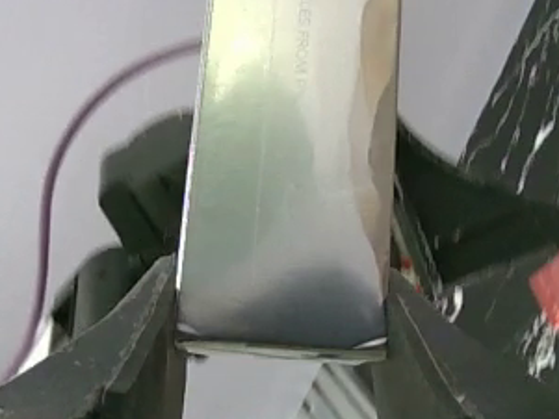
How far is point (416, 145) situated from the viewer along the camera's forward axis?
1.125ft

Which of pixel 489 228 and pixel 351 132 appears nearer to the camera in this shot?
pixel 351 132

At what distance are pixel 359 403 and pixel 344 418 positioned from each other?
0.03 meters

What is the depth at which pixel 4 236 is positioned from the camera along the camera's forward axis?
770mm

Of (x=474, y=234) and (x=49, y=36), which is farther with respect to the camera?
(x=49, y=36)

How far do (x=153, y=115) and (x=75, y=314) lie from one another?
391 mm

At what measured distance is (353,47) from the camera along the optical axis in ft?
0.43

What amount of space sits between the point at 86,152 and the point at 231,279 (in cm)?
67.5

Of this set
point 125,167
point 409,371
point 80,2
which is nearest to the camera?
point 409,371

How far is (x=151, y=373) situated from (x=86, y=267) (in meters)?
0.35

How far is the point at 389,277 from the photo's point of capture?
0.13m

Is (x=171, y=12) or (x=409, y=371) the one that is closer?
(x=409, y=371)

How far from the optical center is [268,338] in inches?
4.84

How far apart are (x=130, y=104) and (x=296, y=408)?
444mm

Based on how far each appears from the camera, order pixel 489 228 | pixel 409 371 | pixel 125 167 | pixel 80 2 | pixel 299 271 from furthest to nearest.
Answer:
1. pixel 80 2
2. pixel 125 167
3. pixel 489 228
4. pixel 299 271
5. pixel 409 371

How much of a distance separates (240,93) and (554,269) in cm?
52.0

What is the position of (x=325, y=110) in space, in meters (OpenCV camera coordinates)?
(0.008, -0.018, 0.129)

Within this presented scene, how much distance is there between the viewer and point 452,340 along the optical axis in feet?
0.33

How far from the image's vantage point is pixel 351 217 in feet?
0.41

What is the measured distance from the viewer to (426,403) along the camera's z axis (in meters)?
0.08

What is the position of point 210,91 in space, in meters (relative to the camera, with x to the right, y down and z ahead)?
(-0.012, -0.021, 0.131)

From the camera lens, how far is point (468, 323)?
0.72 metres

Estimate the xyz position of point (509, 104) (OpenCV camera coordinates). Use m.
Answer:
(0.248, -0.113, 0.774)
